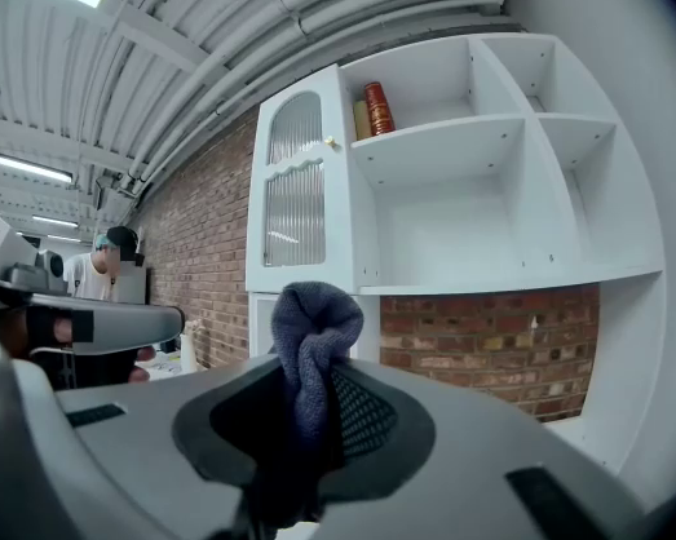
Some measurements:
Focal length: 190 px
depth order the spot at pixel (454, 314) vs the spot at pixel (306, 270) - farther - The spot at pixel (454, 314)
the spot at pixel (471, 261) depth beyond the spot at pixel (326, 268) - 11.3 centimetres
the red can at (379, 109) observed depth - 44.0 centimetres
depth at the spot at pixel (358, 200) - 41.4 centimetres
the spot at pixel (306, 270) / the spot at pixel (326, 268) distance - 4.5 centimetres
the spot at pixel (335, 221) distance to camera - 38.1 centimetres
